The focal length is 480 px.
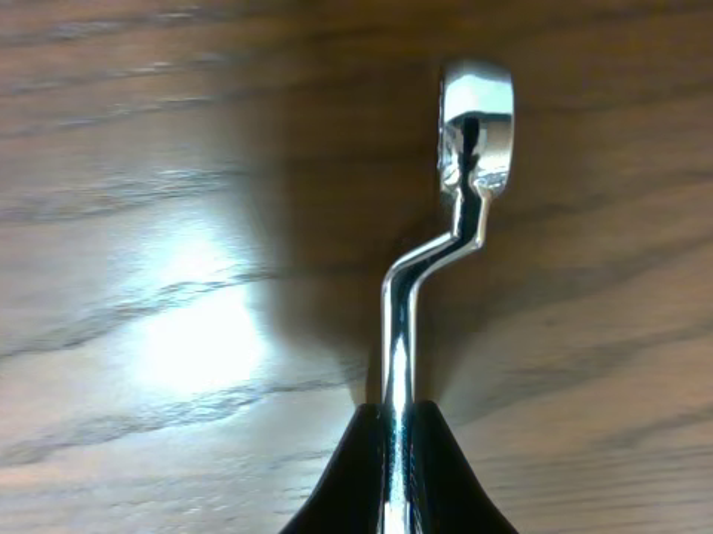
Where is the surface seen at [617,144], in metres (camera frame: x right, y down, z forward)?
(0.041, -0.019, 0.073)

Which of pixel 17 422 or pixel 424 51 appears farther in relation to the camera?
pixel 17 422

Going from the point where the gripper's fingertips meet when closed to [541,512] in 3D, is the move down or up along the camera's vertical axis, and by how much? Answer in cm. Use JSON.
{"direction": "down", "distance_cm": 2.5}

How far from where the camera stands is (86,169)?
0.253ft

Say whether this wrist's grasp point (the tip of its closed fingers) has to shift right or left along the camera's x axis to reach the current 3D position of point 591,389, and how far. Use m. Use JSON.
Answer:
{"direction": "right", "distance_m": 0.042}

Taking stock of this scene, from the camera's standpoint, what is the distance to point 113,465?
0.107 meters

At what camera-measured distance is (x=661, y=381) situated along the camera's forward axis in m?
0.095

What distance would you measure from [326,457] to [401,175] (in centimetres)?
6.4

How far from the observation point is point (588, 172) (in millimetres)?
75

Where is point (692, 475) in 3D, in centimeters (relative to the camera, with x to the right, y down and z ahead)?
(7.9, 4.9, 10.7)

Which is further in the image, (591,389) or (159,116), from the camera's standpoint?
(591,389)

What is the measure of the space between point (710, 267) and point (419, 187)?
0.182 ft

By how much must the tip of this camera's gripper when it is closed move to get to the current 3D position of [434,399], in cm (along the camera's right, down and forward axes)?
(1.0, -0.7, 0.2)

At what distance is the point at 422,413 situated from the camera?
0.084 metres

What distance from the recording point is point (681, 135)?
72 mm

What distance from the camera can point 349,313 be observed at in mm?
88

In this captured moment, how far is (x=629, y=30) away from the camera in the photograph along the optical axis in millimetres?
66

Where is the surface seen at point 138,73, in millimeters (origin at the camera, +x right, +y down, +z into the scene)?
(-31, -28, 70)

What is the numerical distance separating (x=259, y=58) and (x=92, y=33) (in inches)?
0.90

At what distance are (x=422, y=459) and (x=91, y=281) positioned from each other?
6.3 cm

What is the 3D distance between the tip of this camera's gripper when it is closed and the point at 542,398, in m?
0.033

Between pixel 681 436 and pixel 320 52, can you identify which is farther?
pixel 681 436

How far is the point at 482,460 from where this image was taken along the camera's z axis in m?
0.105

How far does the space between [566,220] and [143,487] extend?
0.105 metres

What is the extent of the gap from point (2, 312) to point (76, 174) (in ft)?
0.105
